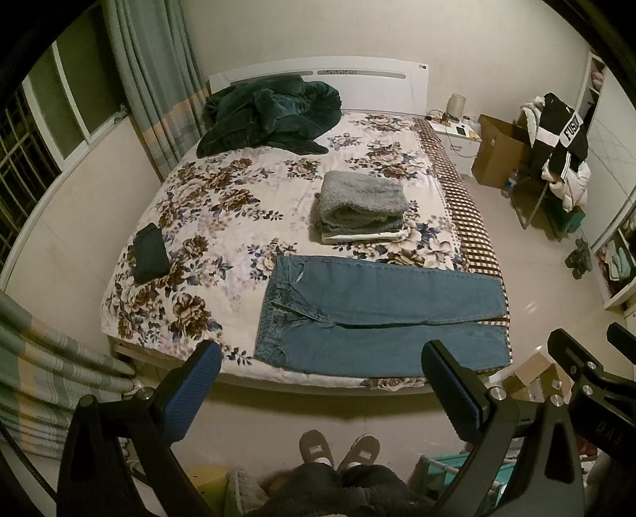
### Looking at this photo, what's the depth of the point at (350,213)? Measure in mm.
about 738 mm

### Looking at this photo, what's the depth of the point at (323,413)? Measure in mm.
about 894 mm

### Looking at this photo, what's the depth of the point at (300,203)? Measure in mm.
about 941 mm

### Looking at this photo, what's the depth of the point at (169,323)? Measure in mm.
about 726 mm

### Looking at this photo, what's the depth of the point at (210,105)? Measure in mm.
about 1446 mm

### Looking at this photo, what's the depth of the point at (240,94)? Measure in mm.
about 1223 mm

